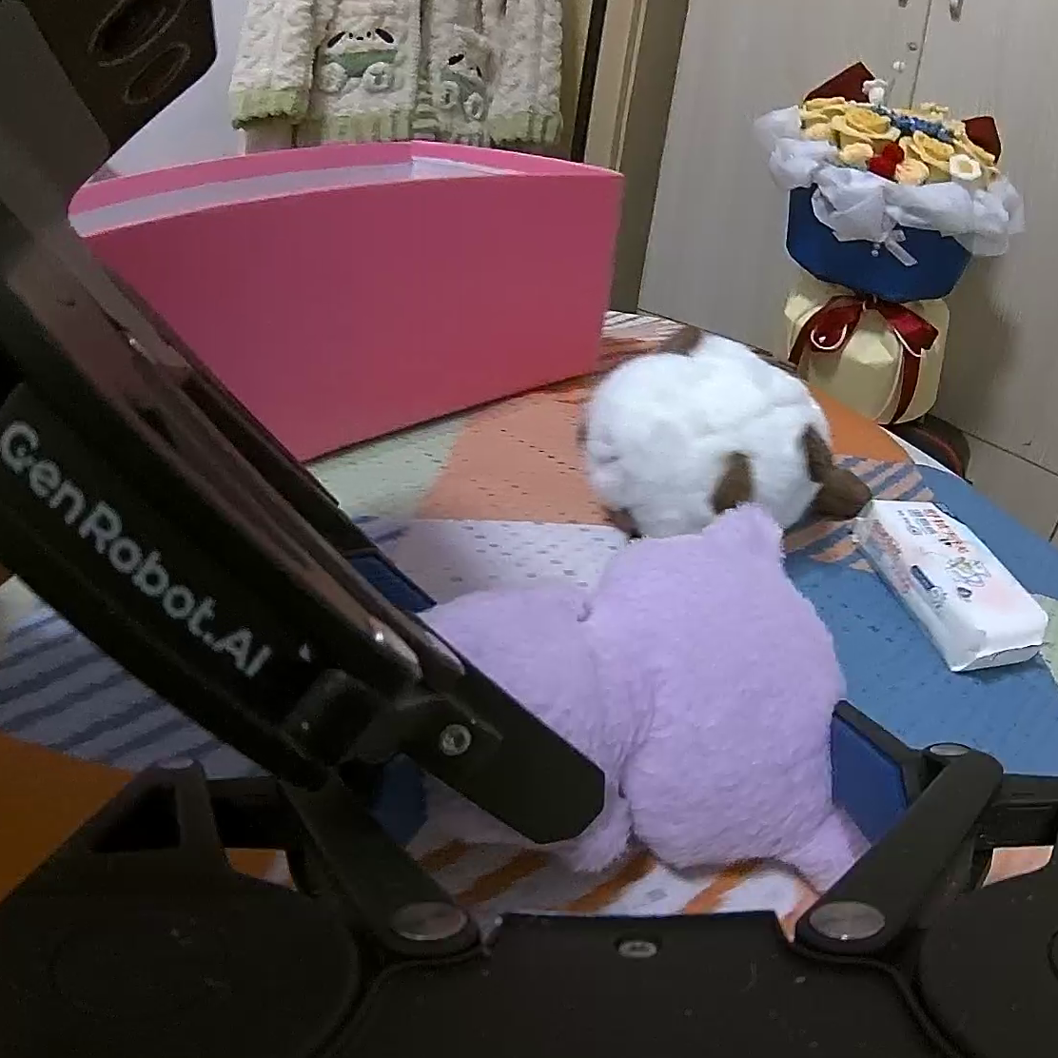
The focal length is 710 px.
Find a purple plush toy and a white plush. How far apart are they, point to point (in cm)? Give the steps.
Purple plush toy: pixel (703, 665), depth ≈ 12.6 cm
White plush: pixel (703, 446), depth ≈ 20.9 cm
Gap in the image plane ≈ 5.3 cm
Depth gap = 20.9 - 12.6 = 8.3 cm
Distance = √(gap in the image plane² + depth gap²) = √(5.3² + 8.3²) = 9.8 cm
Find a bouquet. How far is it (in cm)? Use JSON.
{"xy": [893, 199], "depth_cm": 55.3}
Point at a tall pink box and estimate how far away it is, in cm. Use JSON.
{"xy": [361, 284], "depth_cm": 24.4}
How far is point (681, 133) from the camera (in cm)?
90.0
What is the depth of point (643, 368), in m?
0.229
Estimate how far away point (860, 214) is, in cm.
56.6
